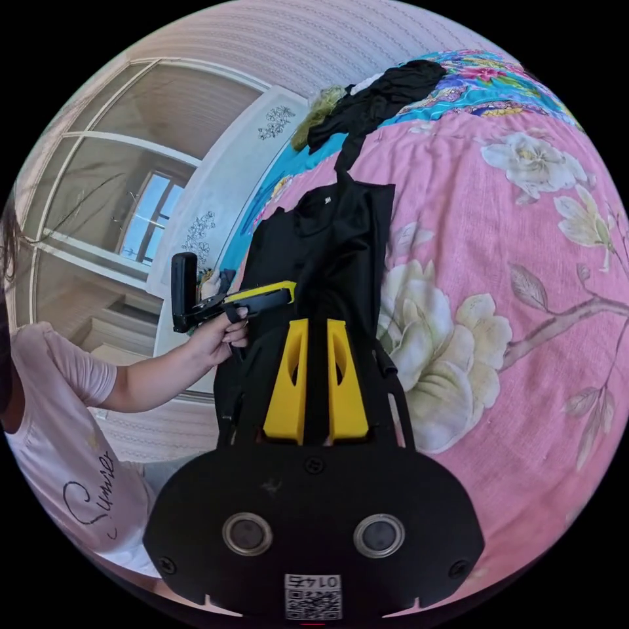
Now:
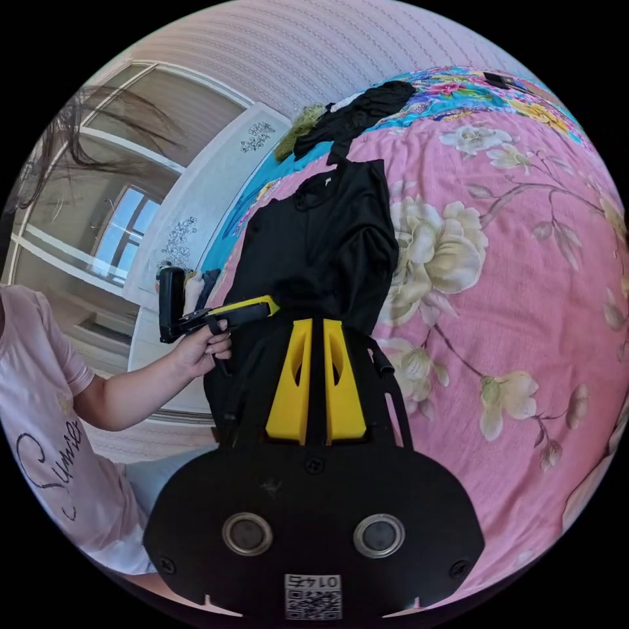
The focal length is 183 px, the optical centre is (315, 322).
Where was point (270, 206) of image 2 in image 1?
[273, 219]
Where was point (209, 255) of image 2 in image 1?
[228, 252]
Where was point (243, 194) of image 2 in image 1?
[262, 186]
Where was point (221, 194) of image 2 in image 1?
[239, 186]
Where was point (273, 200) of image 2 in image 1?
[278, 209]
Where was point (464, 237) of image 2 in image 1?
[469, 374]
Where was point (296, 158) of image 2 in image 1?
[310, 151]
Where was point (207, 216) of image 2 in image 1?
[225, 210]
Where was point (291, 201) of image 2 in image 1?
[292, 218]
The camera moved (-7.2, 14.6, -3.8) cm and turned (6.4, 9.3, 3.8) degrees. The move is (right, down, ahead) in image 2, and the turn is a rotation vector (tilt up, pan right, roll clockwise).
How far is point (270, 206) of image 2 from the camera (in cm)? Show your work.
Same point in image 1: (273, 219)
Lens distortion: too large to triangulate
Estimated depth ≈ 51.2 cm
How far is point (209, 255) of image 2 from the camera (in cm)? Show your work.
Same point in image 1: (228, 252)
Lens distortion: too large to triangulate
Estimated depth ≈ 114.8 cm
